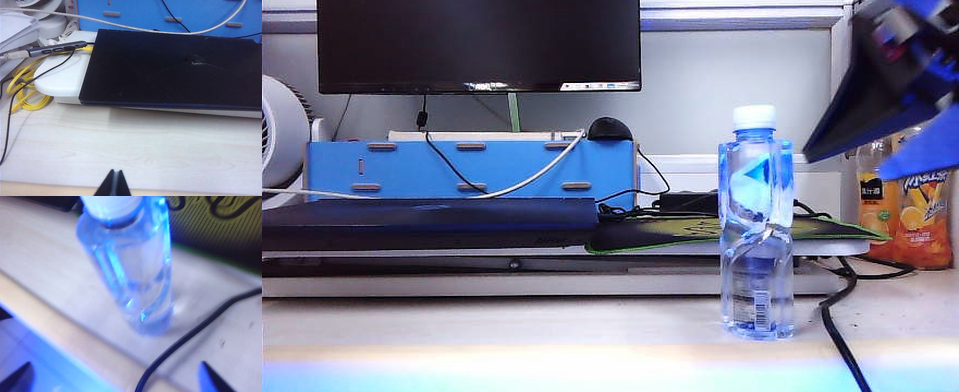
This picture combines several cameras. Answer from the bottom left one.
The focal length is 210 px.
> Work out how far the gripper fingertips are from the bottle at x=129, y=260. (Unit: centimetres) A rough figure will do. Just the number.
6
